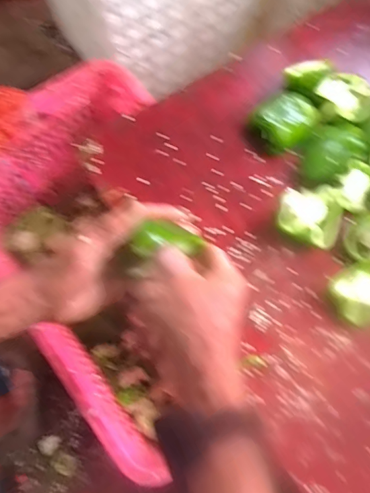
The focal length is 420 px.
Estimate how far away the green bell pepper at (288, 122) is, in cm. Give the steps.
Edge pixels: (259, 138), (311, 102)
Actual span: about 9.3 cm
Apparent span = sqrt((311 - 259)^2 + (138 - 102)^2) = 63 px
Distance from the camera = focal length * actual span / apparent span = 420 * 9.3 / 63 = 62.0 cm
